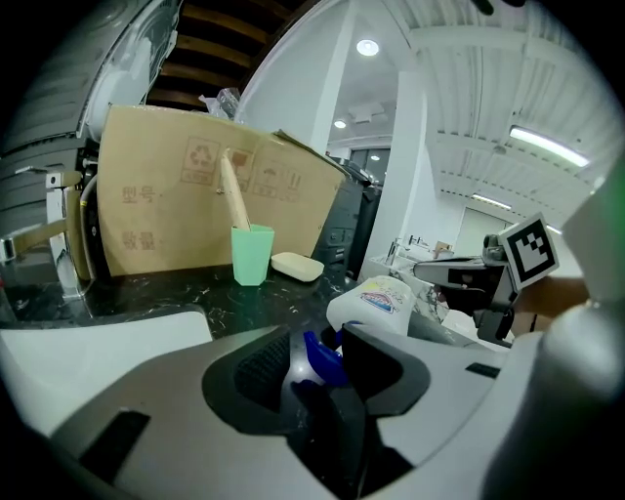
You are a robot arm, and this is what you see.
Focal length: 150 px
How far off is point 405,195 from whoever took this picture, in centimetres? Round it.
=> 101
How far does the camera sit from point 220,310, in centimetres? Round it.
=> 16
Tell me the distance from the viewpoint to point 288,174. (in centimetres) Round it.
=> 28
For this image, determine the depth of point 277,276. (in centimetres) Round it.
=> 28
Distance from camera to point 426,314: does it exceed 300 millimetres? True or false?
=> true
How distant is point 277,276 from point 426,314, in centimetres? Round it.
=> 68
